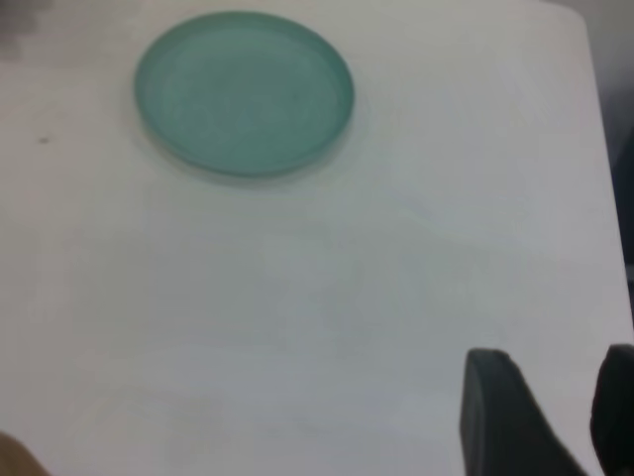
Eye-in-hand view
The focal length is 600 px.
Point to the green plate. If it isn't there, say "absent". column 246, row 91
